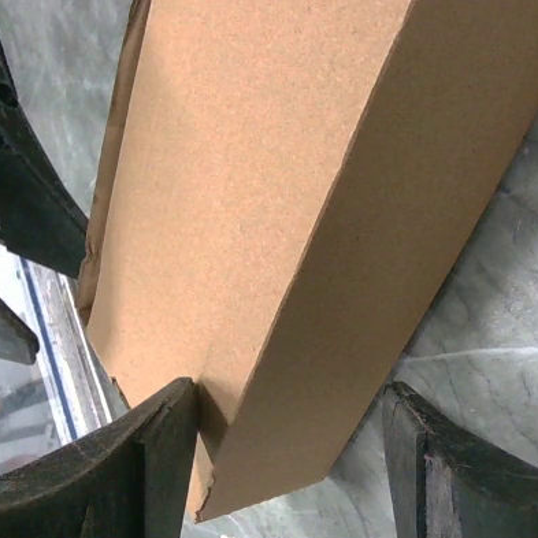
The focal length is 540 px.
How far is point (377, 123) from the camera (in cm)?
9.5
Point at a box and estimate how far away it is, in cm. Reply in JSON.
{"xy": [305, 170], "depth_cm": 10.3}
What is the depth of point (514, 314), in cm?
13.5
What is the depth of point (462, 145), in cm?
11.1
